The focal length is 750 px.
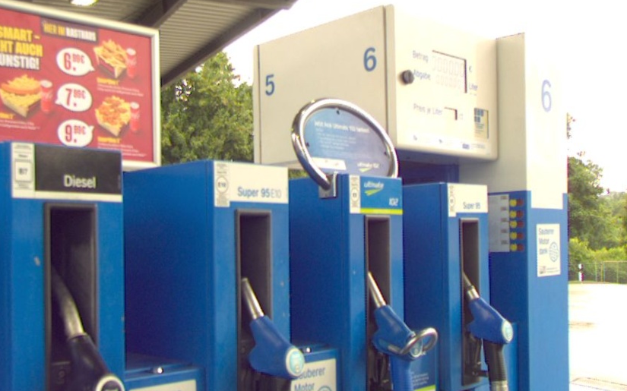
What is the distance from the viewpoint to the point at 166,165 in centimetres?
156

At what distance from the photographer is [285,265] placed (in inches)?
77.6

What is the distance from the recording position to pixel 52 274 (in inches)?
70.5

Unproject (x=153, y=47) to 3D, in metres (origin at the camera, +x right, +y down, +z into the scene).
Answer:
(-0.33, -0.29, 1.53)

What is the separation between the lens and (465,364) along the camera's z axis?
10.5m

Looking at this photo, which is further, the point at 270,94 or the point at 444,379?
the point at 444,379

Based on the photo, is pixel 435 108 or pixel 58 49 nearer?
pixel 58 49

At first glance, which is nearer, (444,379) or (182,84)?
(182,84)

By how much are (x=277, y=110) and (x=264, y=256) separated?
0.59 m

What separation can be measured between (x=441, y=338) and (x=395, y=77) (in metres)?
11.7

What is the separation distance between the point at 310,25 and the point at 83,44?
834mm

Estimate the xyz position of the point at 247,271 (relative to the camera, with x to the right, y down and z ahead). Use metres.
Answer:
(-0.18, 0.20, 2.03)

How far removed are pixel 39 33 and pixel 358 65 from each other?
0.99 m

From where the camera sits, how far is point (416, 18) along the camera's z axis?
1.84m

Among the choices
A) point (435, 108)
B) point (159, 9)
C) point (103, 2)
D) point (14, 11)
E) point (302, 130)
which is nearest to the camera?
point (14, 11)

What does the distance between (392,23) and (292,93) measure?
45 cm

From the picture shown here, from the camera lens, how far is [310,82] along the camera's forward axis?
2.13 m

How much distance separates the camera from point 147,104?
1572mm

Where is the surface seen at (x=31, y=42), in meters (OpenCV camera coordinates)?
(-0.57, -0.30, 1.49)

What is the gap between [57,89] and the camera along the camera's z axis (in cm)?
141

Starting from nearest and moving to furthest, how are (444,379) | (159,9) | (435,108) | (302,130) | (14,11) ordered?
(14,11)
(159,9)
(302,130)
(435,108)
(444,379)

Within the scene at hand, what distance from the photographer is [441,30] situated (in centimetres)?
216

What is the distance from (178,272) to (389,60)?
784 mm
